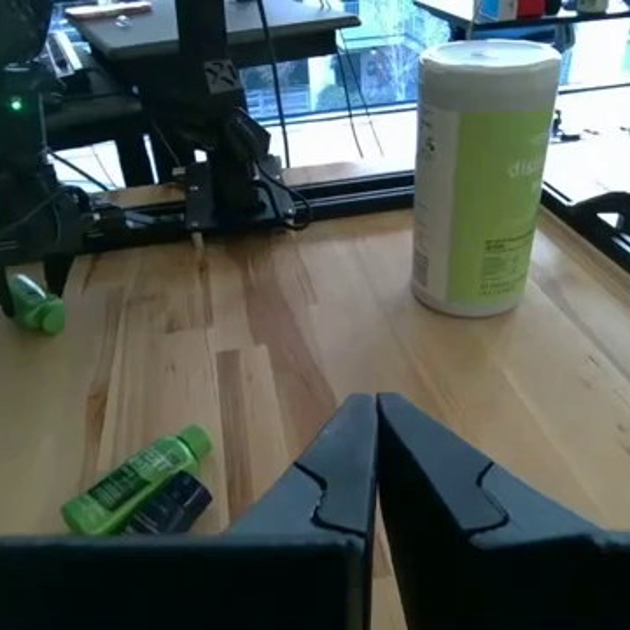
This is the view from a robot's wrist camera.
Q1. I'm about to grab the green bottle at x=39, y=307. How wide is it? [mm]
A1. 51 mm

